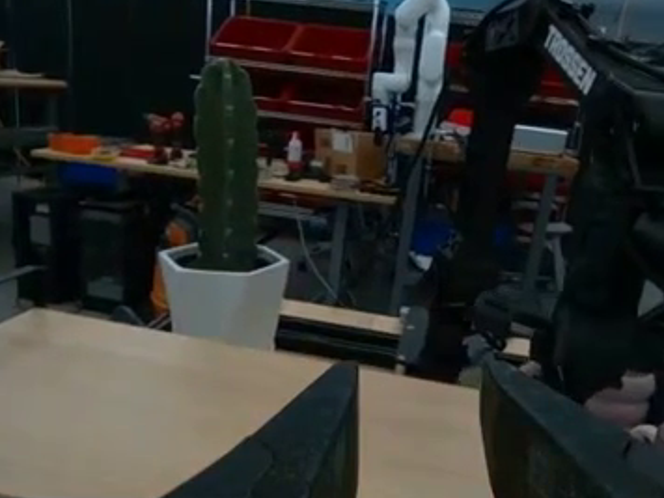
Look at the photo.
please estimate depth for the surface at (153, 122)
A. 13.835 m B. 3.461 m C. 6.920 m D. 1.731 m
B.
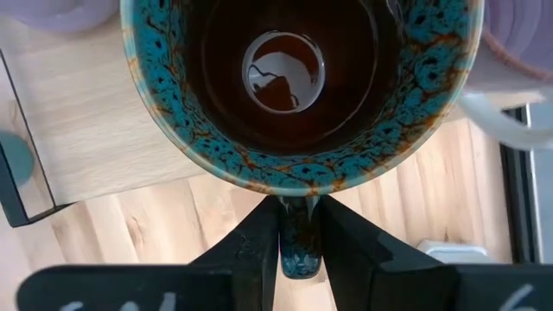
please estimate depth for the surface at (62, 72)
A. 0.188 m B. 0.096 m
A.
